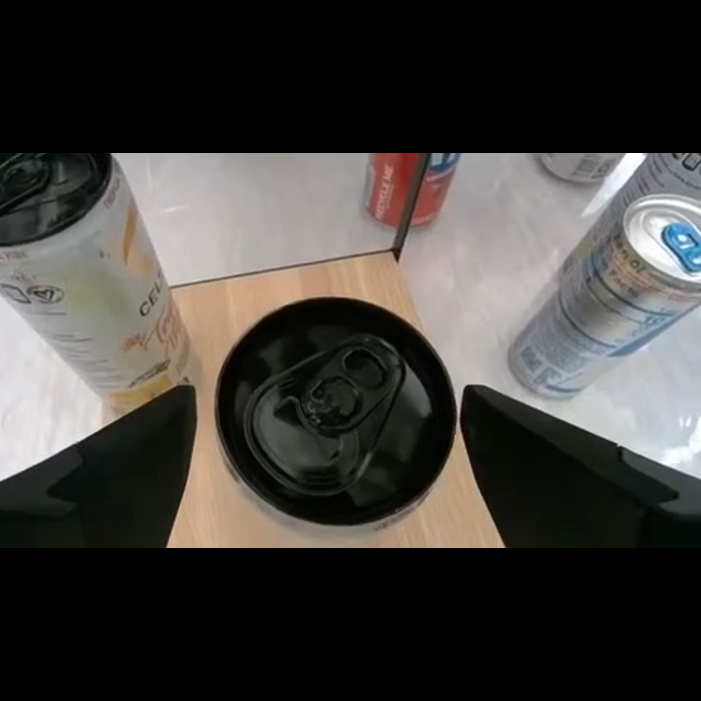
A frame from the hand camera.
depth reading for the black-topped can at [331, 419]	10.7 cm
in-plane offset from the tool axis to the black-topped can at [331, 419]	0.1 cm to the right, 0.2 cm down
